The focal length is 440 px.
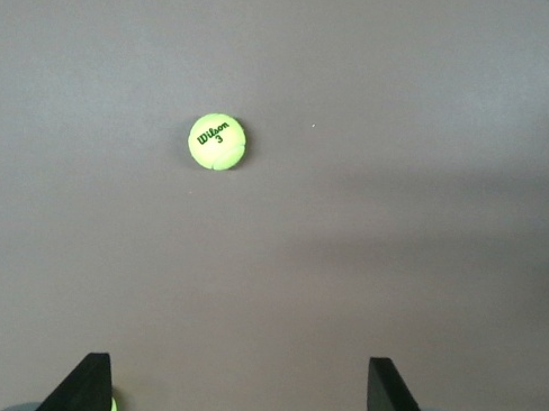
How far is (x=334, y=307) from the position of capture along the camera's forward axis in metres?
0.608

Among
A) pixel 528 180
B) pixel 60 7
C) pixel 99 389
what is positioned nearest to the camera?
pixel 99 389

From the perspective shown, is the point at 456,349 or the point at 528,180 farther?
the point at 456,349

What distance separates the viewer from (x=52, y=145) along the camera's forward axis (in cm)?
57.1

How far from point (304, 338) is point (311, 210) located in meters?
0.185

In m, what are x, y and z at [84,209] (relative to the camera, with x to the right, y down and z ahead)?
(-0.257, 0.005, 0.585)

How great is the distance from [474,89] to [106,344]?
609mm

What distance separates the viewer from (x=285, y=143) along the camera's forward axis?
1.873 ft

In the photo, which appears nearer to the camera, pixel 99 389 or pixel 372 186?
pixel 99 389

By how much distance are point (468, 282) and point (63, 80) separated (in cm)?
60.4

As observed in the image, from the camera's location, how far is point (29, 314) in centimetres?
61.0

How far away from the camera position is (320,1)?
54.3 cm

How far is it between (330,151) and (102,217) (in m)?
0.318

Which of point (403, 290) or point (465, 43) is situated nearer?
point (465, 43)

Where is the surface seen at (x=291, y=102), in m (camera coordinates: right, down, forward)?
(0.022, -0.132, 0.563)

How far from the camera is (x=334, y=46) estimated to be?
1.808 feet

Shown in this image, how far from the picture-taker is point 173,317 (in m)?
0.610

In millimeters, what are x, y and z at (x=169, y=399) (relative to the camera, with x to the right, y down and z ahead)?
(-155, 287, 632)

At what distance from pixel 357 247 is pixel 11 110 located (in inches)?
19.34

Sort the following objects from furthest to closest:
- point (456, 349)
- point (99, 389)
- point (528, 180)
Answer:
point (456, 349)
point (528, 180)
point (99, 389)

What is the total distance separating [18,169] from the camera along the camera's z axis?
576 mm

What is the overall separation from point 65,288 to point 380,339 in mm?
451

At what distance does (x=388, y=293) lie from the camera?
605 mm
